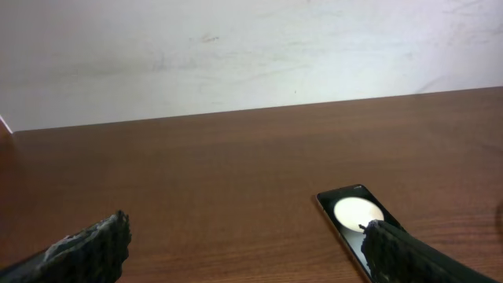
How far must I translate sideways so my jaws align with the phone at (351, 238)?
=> right: 11.2 cm
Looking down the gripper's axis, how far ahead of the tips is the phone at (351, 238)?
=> 13.7 cm
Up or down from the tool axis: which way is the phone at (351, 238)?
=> down
